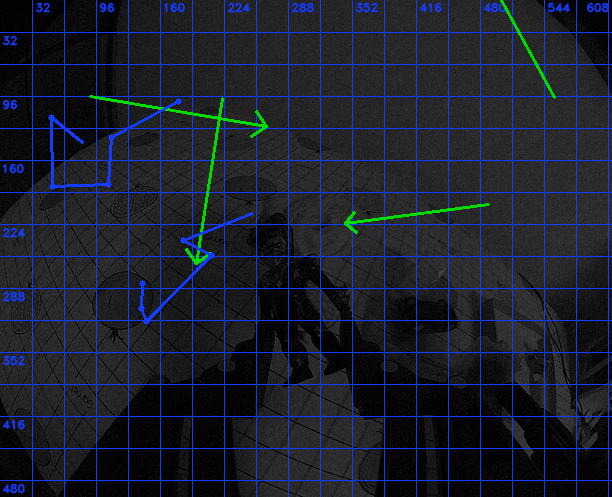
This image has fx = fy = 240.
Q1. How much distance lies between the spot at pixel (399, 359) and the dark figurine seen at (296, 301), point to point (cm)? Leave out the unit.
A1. 15.2

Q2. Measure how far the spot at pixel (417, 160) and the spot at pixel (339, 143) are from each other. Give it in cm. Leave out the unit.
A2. 16.9

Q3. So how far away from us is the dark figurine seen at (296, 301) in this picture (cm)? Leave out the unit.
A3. 11.7

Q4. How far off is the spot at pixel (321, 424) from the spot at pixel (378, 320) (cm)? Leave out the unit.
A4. 11.7

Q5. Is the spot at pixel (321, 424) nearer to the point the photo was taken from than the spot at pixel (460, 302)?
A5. Yes.

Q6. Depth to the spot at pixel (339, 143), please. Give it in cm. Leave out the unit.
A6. 45.3

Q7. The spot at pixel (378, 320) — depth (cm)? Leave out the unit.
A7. 22.5

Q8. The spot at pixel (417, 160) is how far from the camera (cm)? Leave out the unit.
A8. 40.4

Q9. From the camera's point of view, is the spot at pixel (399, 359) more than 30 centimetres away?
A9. No.

